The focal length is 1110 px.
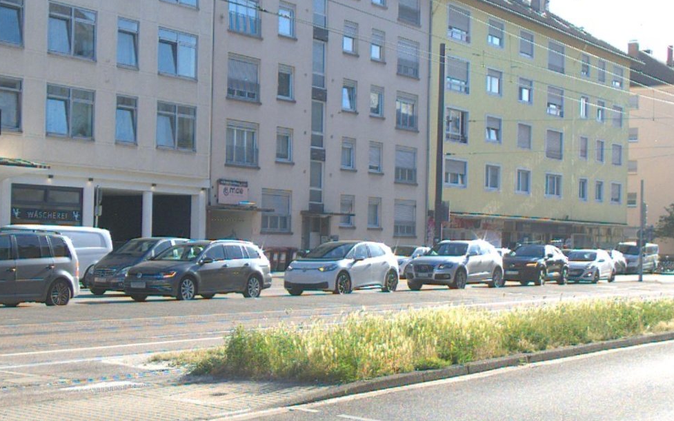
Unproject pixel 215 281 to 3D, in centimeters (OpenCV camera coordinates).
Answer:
(-302, 168, 2753)

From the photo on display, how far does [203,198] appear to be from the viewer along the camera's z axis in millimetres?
46605

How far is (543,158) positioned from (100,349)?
210 feet

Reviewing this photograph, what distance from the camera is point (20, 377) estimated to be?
10.9 m

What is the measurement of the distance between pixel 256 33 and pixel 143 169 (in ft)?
32.9

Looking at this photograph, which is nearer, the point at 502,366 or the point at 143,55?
the point at 502,366

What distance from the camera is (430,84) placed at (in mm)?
62617

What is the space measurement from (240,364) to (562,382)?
3455mm

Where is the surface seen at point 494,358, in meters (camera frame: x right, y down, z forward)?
(1.81, 1.63, 13.07)

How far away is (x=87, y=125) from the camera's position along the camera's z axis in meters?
41.0

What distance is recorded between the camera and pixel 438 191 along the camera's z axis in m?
57.0

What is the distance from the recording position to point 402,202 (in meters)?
60.5

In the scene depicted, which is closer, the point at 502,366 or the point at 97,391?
the point at 97,391

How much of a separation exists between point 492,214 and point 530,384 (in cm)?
5796

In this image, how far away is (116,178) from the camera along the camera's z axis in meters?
42.1

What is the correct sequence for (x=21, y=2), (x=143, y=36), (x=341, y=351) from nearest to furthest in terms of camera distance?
(x=341, y=351) → (x=21, y=2) → (x=143, y=36)

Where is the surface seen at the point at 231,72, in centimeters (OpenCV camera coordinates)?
(-459, -576, 4840)

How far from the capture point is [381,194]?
58436 mm

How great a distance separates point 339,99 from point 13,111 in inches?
821

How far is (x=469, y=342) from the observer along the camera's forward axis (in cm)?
1341

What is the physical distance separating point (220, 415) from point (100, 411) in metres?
0.99

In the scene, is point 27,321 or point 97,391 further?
point 27,321

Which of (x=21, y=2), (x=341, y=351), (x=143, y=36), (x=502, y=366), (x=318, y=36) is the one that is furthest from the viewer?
(x=318, y=36)
